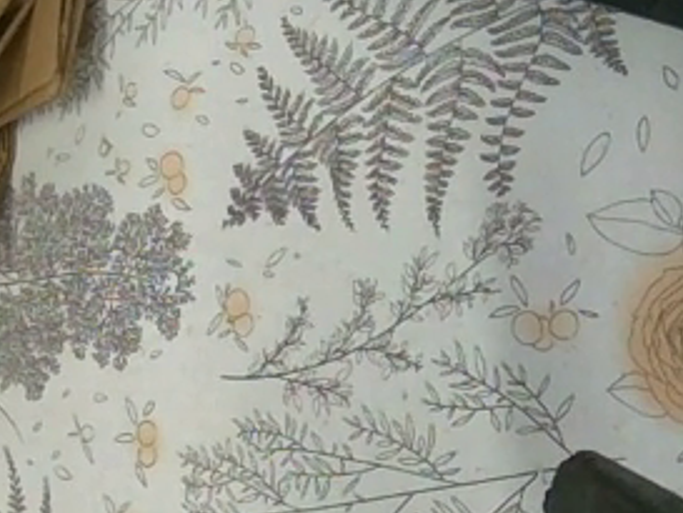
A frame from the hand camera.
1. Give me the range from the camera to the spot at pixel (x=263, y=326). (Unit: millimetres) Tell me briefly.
It's about 354 mm away.
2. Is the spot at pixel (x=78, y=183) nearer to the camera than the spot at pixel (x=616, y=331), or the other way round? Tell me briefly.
The spot at pixel (x=616, y=331) is nearer the lens.
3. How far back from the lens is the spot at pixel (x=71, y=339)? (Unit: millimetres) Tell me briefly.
The spot at pixel (x=71, y=339) sits about 409 mm away.
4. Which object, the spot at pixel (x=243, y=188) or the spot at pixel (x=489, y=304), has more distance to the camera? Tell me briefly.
The spot at pixel (x=243, y=188) is the more distant one.
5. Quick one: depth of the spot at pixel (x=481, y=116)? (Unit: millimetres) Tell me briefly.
Looks like 317 mm.
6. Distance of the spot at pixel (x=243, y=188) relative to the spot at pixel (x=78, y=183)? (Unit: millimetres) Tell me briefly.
Close to 84 mm.
